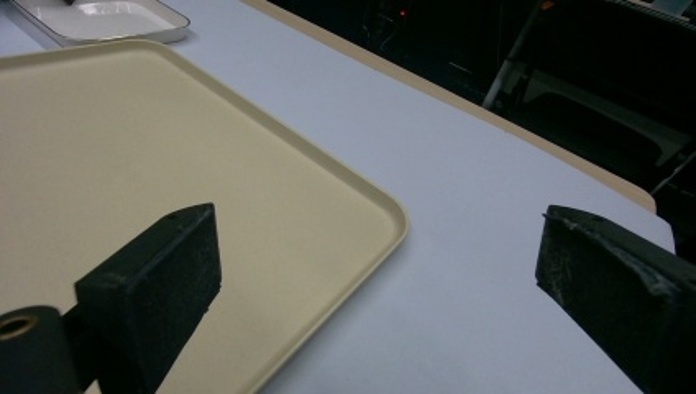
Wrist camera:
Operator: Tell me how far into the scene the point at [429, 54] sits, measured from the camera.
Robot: Depth: 189.7 centimetres.
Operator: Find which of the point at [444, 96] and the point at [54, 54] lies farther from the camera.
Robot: The point at [444, 96] is more distant.
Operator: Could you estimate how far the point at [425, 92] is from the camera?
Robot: I'd say 51.1 centimetres.
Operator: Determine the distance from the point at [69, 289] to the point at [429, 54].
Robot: Straight line: 197.8 centimetres.
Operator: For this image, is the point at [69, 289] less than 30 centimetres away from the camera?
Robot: yes
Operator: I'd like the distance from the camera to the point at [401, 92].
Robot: The point at [401, 92] sits about 46.3 centimetres away.
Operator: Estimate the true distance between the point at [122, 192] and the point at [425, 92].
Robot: Around 40.5 centimetres.
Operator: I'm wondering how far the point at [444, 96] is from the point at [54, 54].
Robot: roughly 45.7 centimetres
